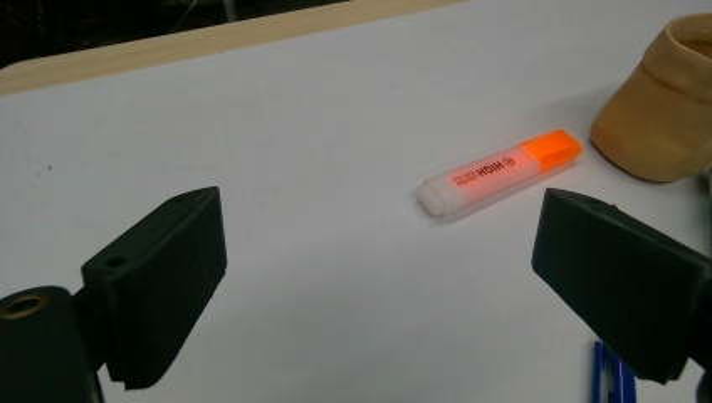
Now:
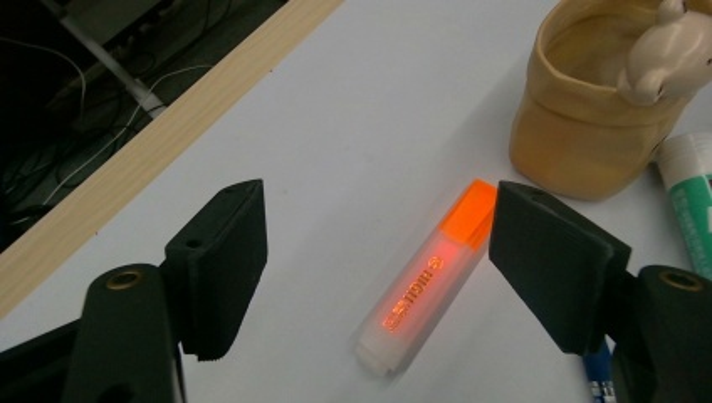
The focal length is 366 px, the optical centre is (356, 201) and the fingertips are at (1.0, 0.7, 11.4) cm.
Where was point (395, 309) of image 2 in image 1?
[466, 173]
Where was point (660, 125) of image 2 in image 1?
out of view
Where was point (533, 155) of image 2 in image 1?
[617, 121]
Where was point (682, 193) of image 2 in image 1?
out of view
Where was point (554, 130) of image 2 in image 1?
[649, 97]
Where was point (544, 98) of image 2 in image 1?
[655, 64]
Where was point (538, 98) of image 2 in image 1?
[648, 65]
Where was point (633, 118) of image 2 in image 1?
out of view
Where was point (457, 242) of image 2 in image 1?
[531, 157]
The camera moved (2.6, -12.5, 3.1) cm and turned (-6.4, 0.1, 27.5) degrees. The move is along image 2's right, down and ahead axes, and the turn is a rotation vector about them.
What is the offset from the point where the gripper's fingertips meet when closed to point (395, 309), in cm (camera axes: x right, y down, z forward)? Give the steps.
Match in image 1: (466, 173)
Lens distortion: small
With the camera's turn undone = (466, 173) rotated by (6.4, -0.1, -27.5) degrees = (432, 84)
Disparity in y = 84 - 309 = -225 px
Pixels from centre = 84 - 201 = -117 px
Depth = (focal length * move down - pixels from centre * move ahead) / disparity = (366 * (-12.5) - (-117) * 3.1) / (-225) = (-4575 - (-362.7)) / (-225) = -4212.3 / (-225) = 18.7 cm
Right of the camera = (x - centre x) * depth / focal length = (395 - 356) * 18.7 / 366 = 2.0 cm
Down from the camera = (y - centre y) * depth / focal length = (309 - 201) * 18.7 / 366 = 5.5 cm
Offset = (right, down, depth) - fingertips = (2.0, 5.5, 18.7) - (1.0, 0.7, 11.4) = (1.0, 4.8, 7.3) cm
Is that point where the fingertips would close? no
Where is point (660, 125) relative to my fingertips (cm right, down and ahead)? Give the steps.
Match in image 1: out of view, so can't triangulate
Estimated depth ~ 15.5 cm
Right of the camera ~ 13.1 cm
Down from the camera ~ -3.3 cm
Offset = (right, down, depth) - fingertips = (13.1, -3.3, 15.5) - (1.0, 0.7, 11.4) = (12.1, -4.0, 4.1) cm
Is that point where the fingertips would close? no
